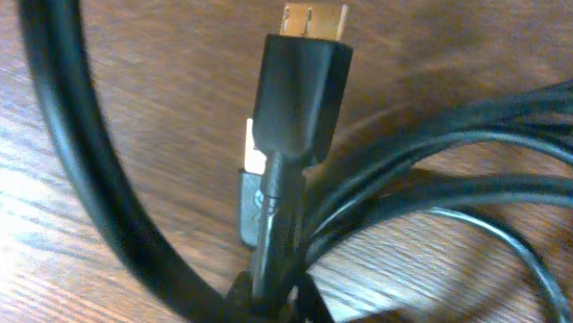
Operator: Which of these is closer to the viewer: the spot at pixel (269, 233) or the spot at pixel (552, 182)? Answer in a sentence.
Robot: The spot at pixel (269, 233) is closer.
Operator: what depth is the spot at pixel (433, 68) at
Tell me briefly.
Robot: About 0.109m from the camera.
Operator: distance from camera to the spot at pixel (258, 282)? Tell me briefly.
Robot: Approximately 0.082m.
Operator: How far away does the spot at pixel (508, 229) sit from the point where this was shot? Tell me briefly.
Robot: Close to 0.112m.
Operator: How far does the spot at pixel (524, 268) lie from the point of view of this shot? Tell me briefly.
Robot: 0.118m.
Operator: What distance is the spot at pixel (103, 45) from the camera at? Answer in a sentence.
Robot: That's 0.103m.
